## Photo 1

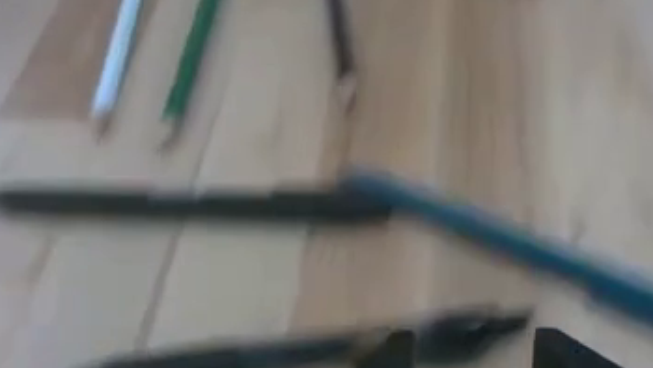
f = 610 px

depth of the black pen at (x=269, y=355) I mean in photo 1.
The black pen at (x=269, y=355) is at a depth of 7 inches.
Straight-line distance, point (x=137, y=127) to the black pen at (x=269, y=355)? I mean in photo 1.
Straight-line distance, point (x=137, y=127) to the black pen at (x=269, y=355): 5 inches.
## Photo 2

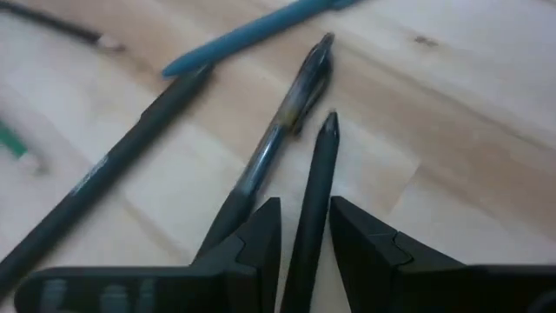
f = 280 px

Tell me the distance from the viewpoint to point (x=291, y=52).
The depth of point (x=291, y=52) is 6 inches.
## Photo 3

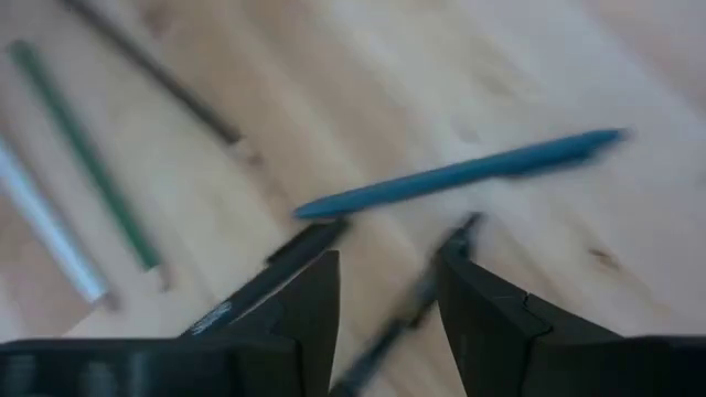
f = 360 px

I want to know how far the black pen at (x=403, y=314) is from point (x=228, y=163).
Measured in 3D, the distance from the black pen at (x=403, y=314) to point (x=228, y=163) is 4 inches.
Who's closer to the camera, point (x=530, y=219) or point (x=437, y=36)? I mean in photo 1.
Of the two, point (x=530, y=219) and point (x=437, y=36), the one nearest the camera is point (x=530, y=219).
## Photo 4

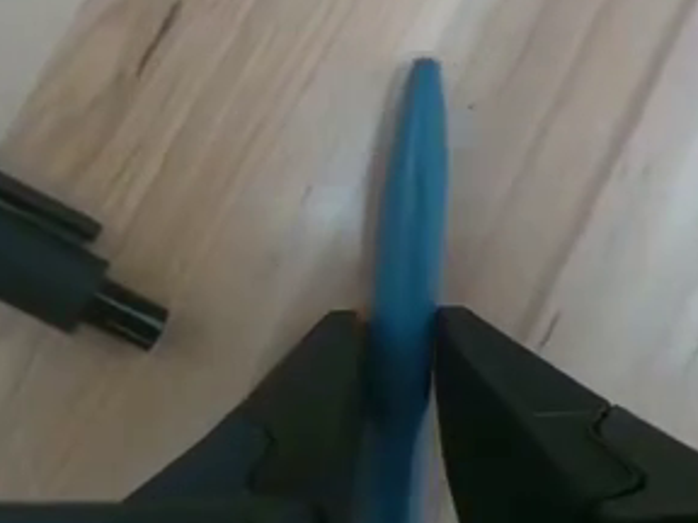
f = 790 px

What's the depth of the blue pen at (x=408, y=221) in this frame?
The camera is separated from the blue pen at (x=408, y=221) by 4 inches.
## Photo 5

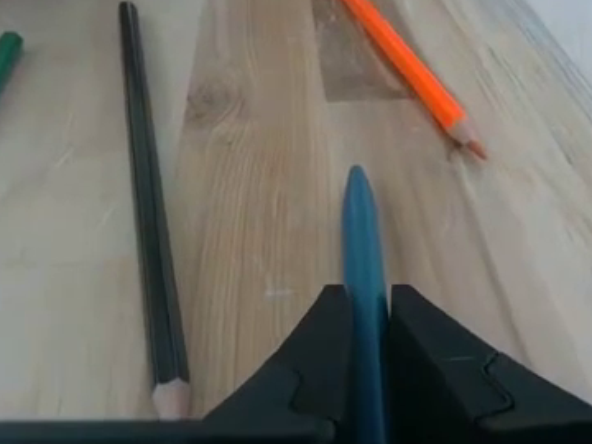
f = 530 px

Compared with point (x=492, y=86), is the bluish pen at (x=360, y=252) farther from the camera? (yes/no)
no
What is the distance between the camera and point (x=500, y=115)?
The camera sees point (x=500, y=115) at a depth of 6 inches.
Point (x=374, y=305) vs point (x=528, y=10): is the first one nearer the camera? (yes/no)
yes
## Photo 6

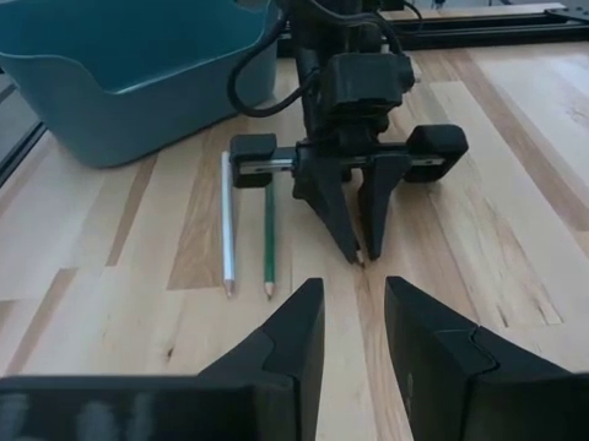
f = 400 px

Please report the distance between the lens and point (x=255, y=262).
Along the camera's viewing axis, point (x=255, y=262) is 12 inches out.
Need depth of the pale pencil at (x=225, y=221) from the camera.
The pale pencil at (x=225, y=221) lies at roughly 13 inches from the camera.
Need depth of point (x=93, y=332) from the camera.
Point (x=93, y=332) lies at roughly 11 inches from the camera.
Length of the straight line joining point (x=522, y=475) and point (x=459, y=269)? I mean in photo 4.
Point (x=522, y=475) and point (x=459, y=269) are 2 inches apart.
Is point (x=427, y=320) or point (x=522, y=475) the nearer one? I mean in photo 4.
The nearer to the camera, of point (x=427, y=320) and point (x=522, y=475), is point (x=522, y=475).
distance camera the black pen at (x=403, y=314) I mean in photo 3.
Judging by eye, the black pen at (x=403, y=314) is 6 inches from the camera.
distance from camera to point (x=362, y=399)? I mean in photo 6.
Point (x=362, y=399) has a depth from the camera of 9 inches.
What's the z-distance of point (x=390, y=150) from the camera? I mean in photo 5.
Point (x=390, y=150) is at a depth of 6 inches.
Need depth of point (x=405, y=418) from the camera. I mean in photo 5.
The depth of point (x=405, y=418) is 3 inches.
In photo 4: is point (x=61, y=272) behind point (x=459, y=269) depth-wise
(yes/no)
no
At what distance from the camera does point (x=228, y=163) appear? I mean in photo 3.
The z-distance from the camera to point (x=228, y=163) is 7 inches.
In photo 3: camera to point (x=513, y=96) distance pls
The scene depth at point (x=513, y=96) is 6 inches.
